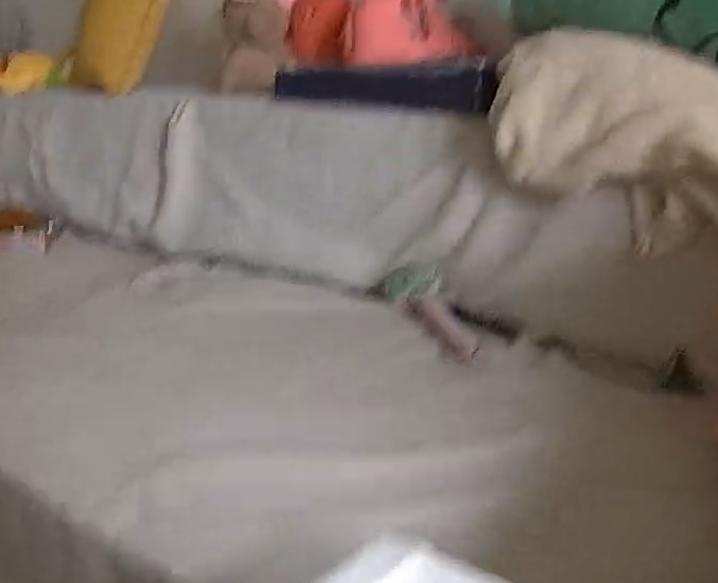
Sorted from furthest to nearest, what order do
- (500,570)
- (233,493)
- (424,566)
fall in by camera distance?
(233,493), (500,570), (424,566)

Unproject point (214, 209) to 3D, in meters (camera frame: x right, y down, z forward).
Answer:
(-0.233, -0.139, 1.295)

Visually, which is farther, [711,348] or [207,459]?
[711,348]

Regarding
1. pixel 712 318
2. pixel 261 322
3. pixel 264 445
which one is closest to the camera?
pixel 264 445

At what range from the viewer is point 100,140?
4.794ft

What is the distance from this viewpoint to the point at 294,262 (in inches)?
47.50

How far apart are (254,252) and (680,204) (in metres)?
0.66

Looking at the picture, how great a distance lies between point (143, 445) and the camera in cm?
69.7

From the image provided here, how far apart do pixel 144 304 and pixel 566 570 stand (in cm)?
70.9

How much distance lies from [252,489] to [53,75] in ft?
4.67

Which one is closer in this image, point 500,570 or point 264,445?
point 500,570

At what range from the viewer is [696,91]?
81.1cm

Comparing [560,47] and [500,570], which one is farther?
[560,47]

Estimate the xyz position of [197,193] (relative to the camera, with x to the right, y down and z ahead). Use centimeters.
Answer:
(-26.5, -16.9, 131.4)

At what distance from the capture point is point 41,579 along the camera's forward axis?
2.242ft

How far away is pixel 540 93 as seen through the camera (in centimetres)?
91.2

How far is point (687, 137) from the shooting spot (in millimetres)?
806

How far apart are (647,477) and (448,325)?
351 millimetres

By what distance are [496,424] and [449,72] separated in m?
0.51

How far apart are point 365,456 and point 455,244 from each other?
446mm

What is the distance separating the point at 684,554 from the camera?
1.823ft

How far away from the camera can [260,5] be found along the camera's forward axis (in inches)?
51.84

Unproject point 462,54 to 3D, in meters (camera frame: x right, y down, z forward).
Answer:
(0.155, -0.350, 1.125)
